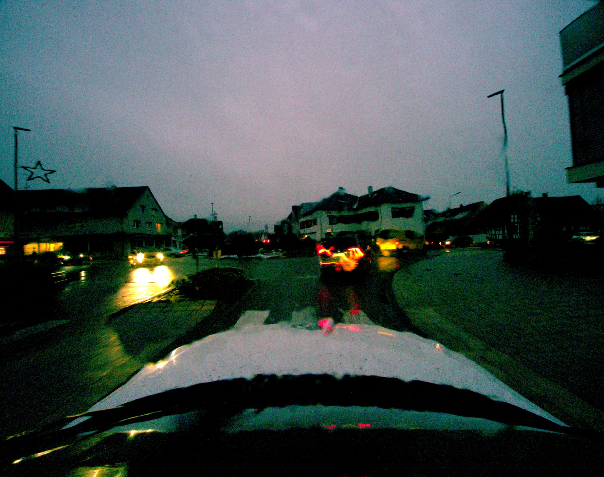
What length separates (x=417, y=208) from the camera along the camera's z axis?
3712cm

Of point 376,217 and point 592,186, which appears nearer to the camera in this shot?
point 592,186

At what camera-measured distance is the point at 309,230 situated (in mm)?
48293

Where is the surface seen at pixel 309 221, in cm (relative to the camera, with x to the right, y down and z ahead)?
(76, -324, 4796)

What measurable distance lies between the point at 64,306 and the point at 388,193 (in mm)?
39167

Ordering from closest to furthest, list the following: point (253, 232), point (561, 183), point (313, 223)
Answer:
point (561, 183)
point (253, 232)
point (313, 223)

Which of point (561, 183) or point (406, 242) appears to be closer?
point (561, 183)

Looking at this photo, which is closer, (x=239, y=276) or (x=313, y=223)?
(x=239, y=276)

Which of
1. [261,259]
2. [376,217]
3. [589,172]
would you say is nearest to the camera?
[589,172]

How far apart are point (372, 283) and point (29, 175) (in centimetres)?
1931

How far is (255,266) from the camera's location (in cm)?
1292

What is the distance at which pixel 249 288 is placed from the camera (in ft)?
23.0

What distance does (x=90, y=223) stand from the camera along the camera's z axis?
1398 inches

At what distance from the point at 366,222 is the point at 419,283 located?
35832mm

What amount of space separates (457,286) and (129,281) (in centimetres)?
1165

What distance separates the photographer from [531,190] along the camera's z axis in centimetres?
990

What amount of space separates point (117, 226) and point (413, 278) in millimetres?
43949

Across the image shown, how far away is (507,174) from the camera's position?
1120cm

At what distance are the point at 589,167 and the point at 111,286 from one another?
16.4 meters

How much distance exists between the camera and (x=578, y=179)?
23.5 ft

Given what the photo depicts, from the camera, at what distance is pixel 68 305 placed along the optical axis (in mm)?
5897

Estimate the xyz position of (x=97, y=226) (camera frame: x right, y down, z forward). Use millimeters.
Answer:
(-32809, -1638, 35557)

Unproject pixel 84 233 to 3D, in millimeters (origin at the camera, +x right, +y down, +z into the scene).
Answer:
(-34769, -610, 35406)
